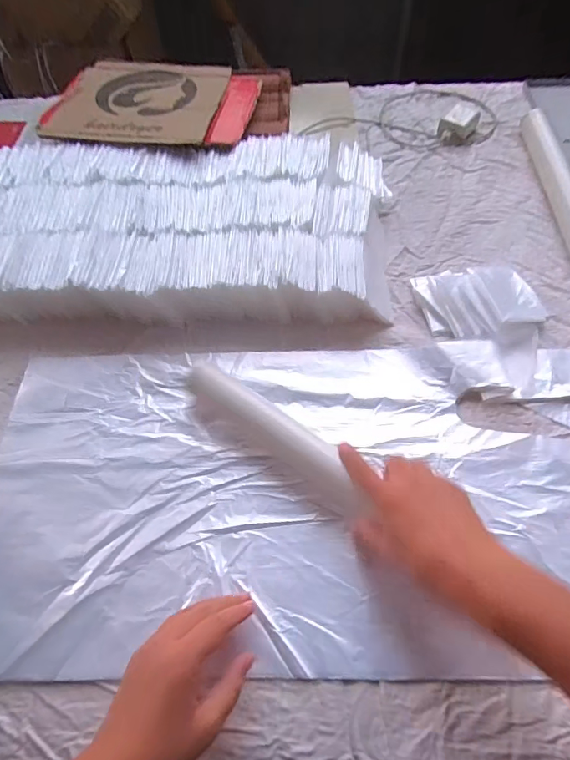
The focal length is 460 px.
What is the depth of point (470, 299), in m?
0.52
